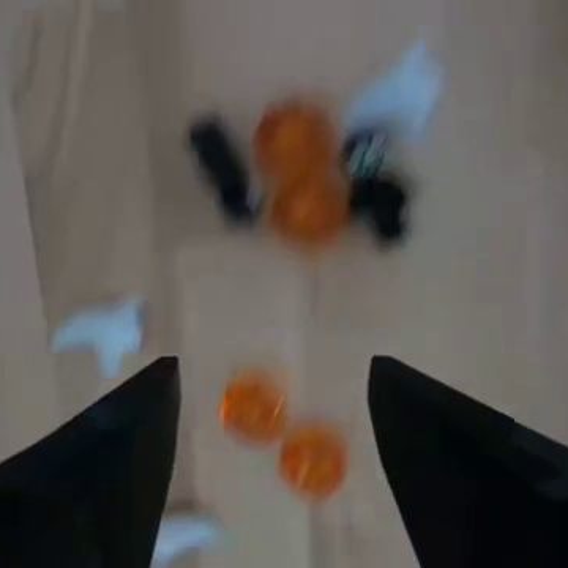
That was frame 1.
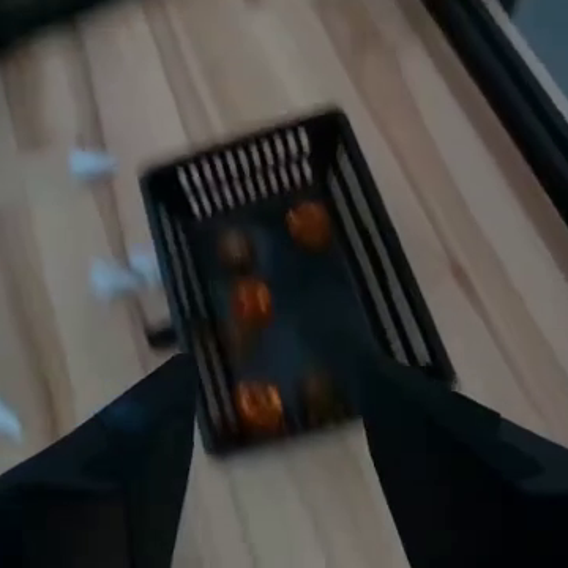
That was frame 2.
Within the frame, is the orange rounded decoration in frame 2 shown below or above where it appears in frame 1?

Above

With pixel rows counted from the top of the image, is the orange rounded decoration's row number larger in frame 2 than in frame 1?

No

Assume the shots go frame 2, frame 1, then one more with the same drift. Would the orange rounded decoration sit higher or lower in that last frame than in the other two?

Lower

